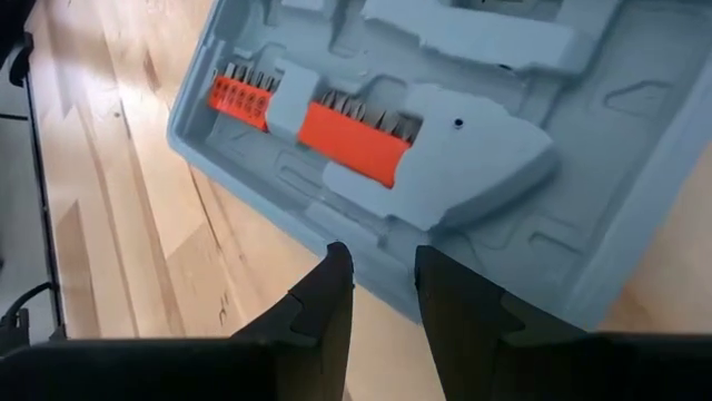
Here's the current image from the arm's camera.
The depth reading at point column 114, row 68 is 30.2 cm.
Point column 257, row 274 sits 18.3 cm from the camera.
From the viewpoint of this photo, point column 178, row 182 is 23.0 cm away.
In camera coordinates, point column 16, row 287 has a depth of 35.3 cm.
